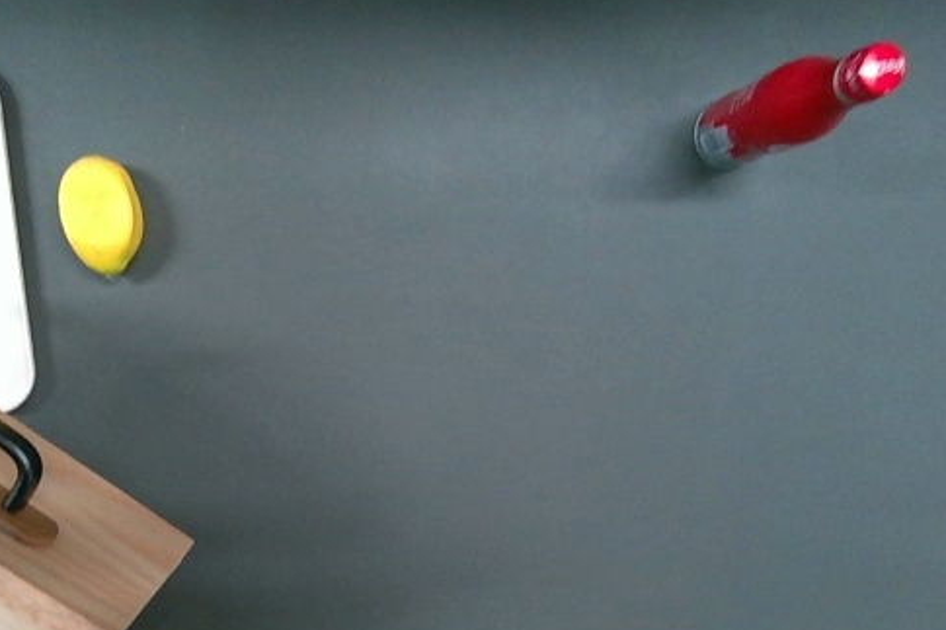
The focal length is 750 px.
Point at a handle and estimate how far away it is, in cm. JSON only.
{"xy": [26, 459], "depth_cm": 34.5}
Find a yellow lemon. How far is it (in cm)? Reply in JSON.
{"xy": [100, 205], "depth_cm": 54.4}
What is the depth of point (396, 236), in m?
0.592
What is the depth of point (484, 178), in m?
0.585
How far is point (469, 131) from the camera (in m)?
0.578
